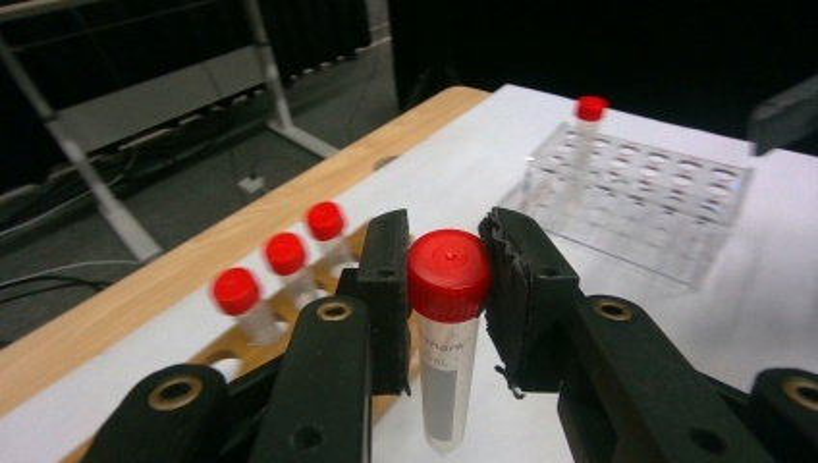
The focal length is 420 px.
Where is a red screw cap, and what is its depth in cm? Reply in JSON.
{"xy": [450, 269], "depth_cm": 8.7}
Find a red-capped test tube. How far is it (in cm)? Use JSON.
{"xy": [236, 294], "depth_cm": 18.7}
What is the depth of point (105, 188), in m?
1.42
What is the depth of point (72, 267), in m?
1.33
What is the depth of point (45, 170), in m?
1.69
